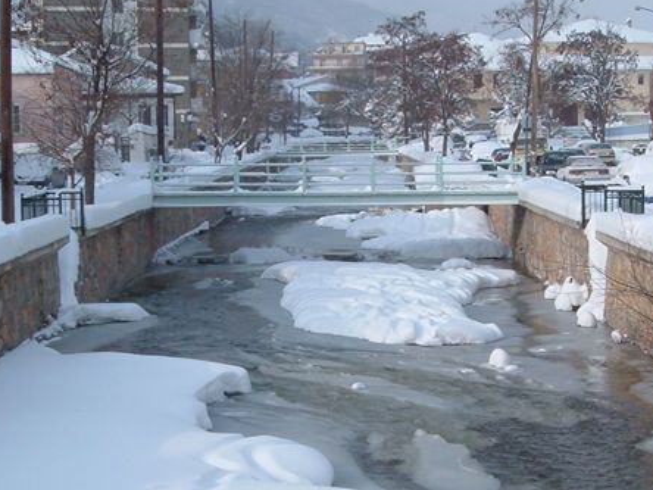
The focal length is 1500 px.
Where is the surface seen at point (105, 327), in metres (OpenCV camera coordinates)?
(-3.95, 1.48, 26.99)

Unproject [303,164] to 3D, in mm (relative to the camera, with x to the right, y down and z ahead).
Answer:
(-633, -2268, 42745)

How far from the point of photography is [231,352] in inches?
929

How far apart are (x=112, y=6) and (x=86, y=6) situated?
1.06m

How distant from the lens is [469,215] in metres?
48.5

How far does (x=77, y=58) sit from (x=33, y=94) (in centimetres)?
3731

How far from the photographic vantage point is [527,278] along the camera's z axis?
117 ft

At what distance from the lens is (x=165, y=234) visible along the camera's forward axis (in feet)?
147

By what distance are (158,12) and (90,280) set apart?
19.3 meters

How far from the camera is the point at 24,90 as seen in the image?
3087 inches

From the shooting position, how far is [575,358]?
2288 centimetres

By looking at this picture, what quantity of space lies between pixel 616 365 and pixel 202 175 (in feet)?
86.9

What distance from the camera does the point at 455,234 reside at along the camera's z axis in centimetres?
4397

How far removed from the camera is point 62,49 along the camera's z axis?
49.9 metres

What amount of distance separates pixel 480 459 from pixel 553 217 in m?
18.1

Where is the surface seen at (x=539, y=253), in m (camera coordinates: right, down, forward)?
(5.11, 0.21, 35.96)

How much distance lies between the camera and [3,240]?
72.8 feet

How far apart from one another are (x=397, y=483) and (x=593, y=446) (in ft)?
9.60
